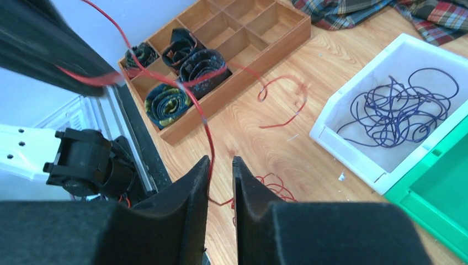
Is the white bin near (408, 60) leftwards compared to the claw? Return JSON. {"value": false}
With 0.27 m more along my pointing direction, would I still be short of the white bin near (408, 60)? Return JSON. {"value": false}
